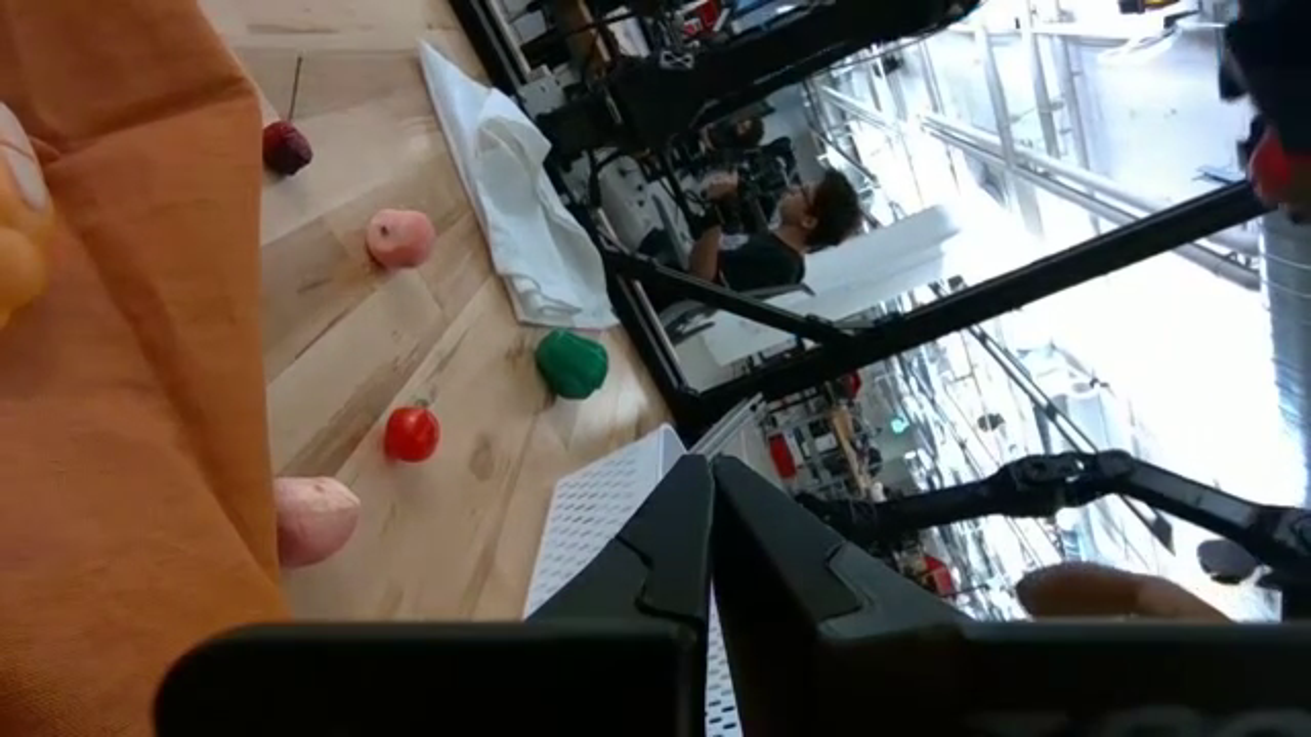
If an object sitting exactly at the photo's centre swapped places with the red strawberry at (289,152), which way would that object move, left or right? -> Left
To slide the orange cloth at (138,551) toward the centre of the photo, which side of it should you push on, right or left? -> Left
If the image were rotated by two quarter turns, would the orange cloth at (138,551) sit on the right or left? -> Right
